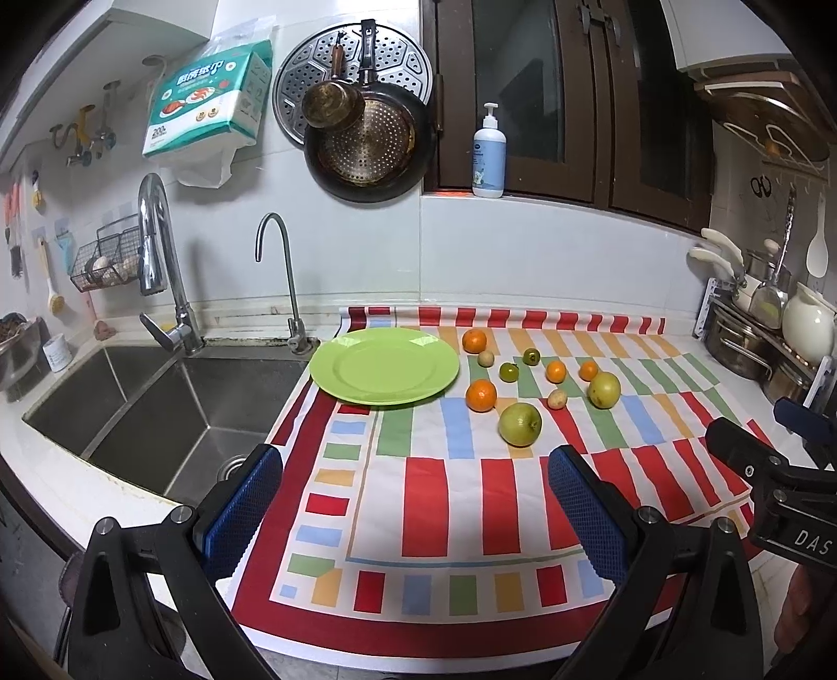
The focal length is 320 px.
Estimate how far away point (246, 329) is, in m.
0.629
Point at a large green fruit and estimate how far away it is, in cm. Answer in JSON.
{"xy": [521, 421], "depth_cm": 32.7}
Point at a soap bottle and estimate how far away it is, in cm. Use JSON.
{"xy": [489, 143], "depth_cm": 46.5}
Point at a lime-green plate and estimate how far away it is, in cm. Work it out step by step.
Pixel: (373, 366)
Opposite edges: (309, 366), (459, 366)
Apparent span = 459 - 309 = 150 px
Actual span ~ 21.8 cm
Distance = focal length * actual span / apparent span = 320 * 21.8 / 150 = 46.5 cm
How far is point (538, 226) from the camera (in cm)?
53.5
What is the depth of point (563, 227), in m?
0.530
